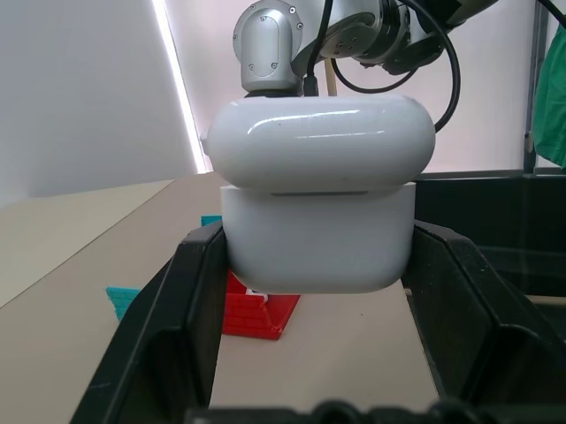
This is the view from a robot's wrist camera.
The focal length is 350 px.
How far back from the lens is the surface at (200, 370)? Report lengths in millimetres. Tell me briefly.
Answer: In this image, the depth of the surface at (200, 370) is roughly 65 mm.
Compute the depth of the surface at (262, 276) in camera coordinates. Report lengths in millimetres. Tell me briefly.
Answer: The distance from the camera to the surface at (262, 276) is 89 mm.
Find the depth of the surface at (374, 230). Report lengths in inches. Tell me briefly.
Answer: The surface at (374, 230) lies at roughly 3.3 in from the camera.
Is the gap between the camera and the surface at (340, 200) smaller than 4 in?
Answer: Yes
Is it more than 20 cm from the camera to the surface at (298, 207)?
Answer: No
